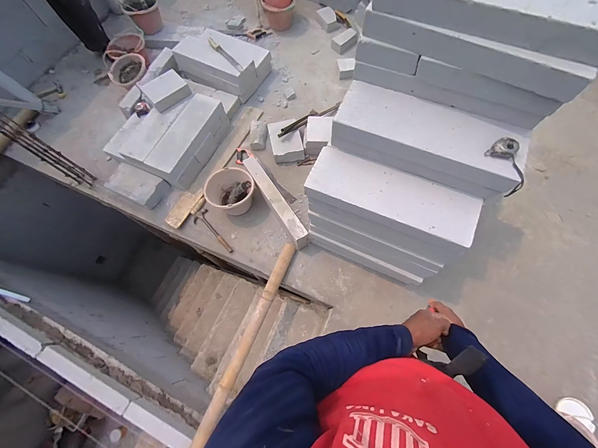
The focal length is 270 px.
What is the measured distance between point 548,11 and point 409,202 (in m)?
0.55

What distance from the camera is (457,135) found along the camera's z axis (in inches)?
33.66

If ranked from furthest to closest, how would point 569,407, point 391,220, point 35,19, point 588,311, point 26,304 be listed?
point 35,19, point 26,304, point 588,311, point 569,407, point 391,220

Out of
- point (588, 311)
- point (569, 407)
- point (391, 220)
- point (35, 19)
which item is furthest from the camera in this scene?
point (35, 19)

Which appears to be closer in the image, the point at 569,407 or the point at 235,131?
the point at 569,407

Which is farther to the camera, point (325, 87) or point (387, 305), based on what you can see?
point (325, 87)

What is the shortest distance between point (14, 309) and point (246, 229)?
4.517 feet

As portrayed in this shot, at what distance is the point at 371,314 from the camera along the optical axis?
1427 millimetres

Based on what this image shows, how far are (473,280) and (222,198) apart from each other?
1472 mm

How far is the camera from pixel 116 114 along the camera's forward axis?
1926 millimetres

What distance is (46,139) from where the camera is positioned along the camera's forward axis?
6.245 ft

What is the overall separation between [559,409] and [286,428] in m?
1.54

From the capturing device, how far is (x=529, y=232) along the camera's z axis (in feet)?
4.83

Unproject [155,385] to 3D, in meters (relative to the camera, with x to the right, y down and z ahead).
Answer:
(-0.793, 0.894, 1.504)

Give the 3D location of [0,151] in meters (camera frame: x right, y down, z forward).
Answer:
(-2.002, -0.487, 1.821)

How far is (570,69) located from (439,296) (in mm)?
1090

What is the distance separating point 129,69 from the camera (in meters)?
1.87

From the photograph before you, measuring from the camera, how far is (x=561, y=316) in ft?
4.39

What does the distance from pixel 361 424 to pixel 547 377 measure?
159.8 cm

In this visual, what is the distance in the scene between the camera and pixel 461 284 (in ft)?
4.69

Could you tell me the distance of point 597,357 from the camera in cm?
126.0

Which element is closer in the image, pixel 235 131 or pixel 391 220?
pixel 391 220

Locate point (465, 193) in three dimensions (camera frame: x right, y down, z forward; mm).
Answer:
(561, -104, 915)
